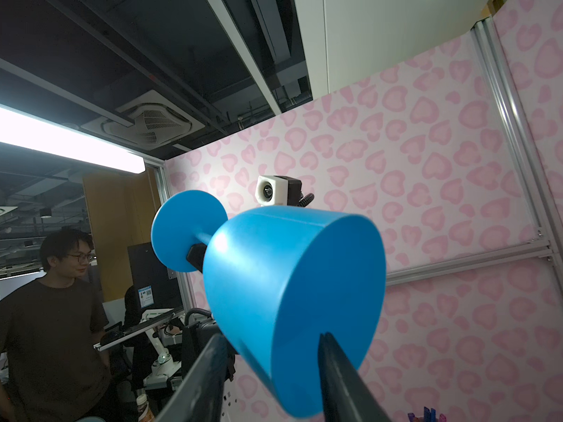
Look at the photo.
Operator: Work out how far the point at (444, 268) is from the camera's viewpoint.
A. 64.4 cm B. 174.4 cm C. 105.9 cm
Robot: A
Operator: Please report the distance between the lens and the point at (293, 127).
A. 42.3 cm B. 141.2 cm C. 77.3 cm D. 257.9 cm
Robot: C
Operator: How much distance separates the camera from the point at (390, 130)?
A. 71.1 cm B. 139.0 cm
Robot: A
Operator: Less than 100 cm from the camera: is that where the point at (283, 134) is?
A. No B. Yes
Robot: B
